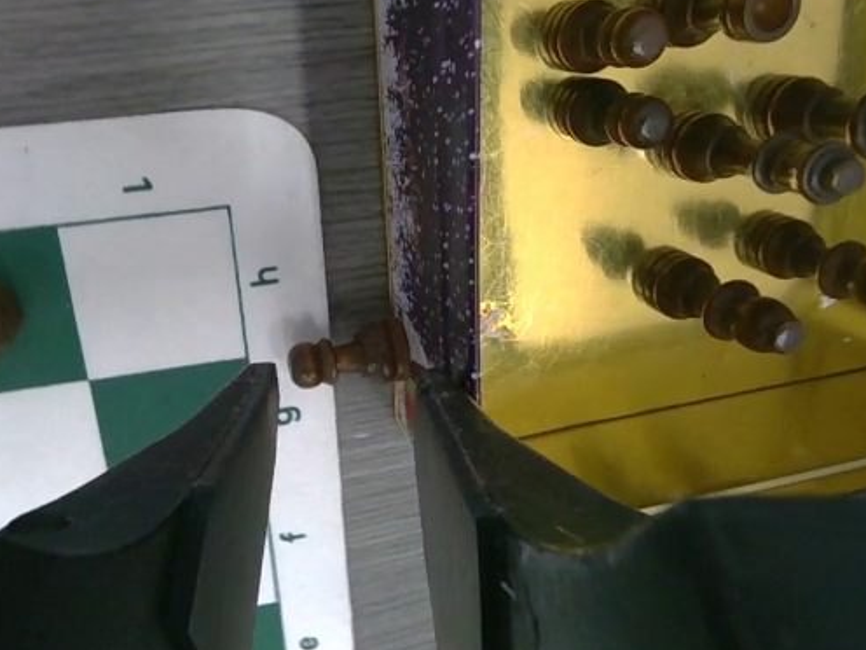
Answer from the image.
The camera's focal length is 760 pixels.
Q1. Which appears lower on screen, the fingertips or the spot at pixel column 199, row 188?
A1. the fingertips

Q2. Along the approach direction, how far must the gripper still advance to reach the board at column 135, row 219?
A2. 3.7 cm

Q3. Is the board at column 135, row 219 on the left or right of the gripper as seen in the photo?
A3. left

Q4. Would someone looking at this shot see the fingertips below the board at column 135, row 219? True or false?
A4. true

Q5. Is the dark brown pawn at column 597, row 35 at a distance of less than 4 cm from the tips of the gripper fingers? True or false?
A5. false

